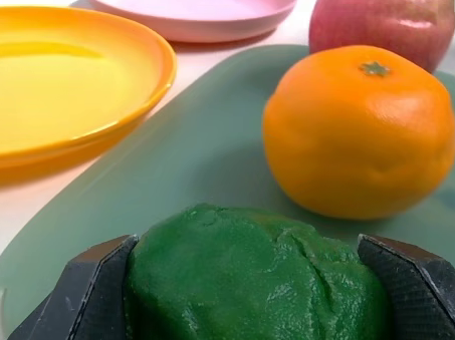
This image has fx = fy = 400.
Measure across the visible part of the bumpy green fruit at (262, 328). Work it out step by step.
Real size ≈ 5.5 cm
Opposite edges: (128, 328), (389, 328)
Size in pixels = 389 - 128 = 261 px
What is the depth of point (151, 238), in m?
0.09
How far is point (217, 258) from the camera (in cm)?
8.4
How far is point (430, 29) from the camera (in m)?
0.20
